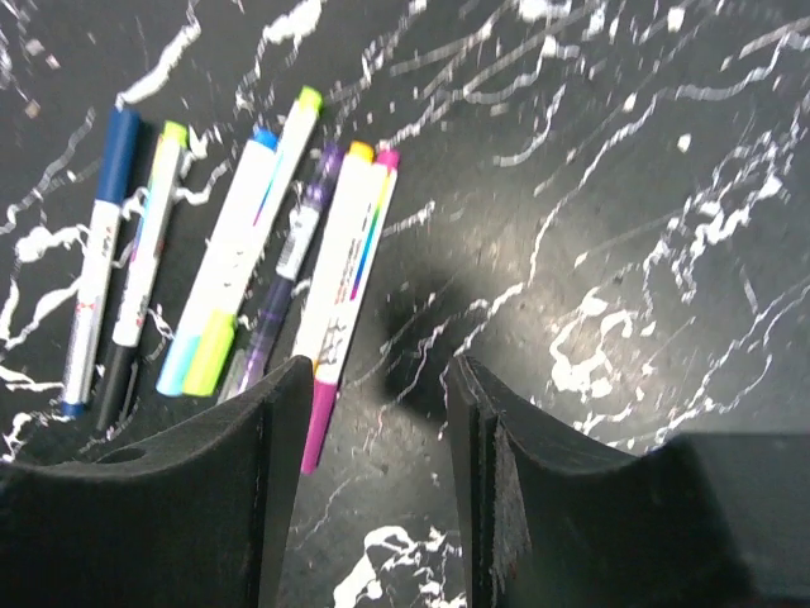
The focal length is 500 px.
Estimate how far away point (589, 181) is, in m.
0.202
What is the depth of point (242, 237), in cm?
21.3
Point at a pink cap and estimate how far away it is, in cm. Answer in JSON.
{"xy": [324, 395], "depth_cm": 21.1}
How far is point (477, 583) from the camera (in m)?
0.101
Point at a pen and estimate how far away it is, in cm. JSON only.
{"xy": [124, 120], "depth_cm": 21.6}
